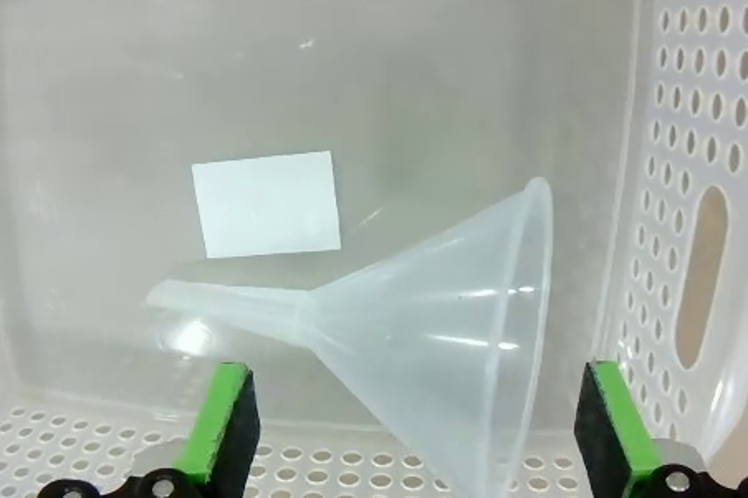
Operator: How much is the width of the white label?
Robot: 35 mm
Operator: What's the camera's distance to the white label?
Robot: 211 mm
